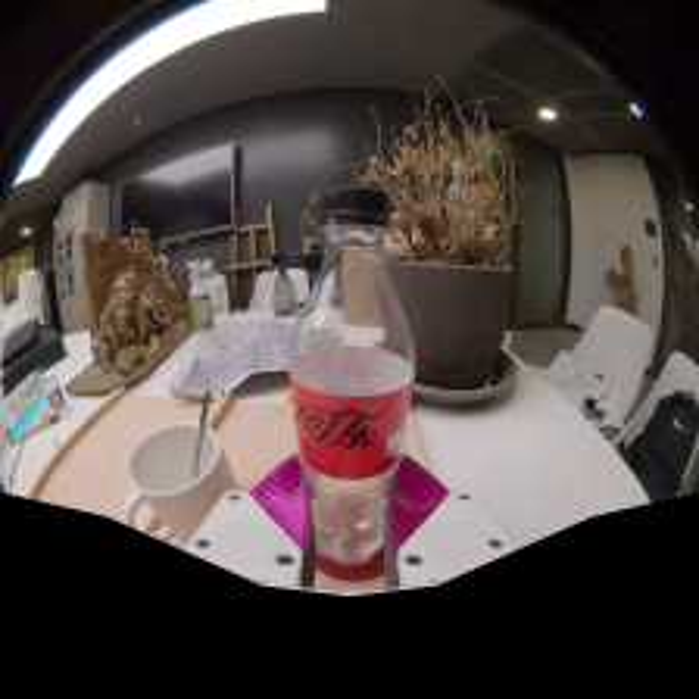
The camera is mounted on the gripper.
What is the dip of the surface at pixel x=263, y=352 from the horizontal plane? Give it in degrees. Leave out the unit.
5
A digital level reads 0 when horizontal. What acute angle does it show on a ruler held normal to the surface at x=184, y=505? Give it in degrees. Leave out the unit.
2
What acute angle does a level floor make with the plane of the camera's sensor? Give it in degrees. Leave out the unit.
69
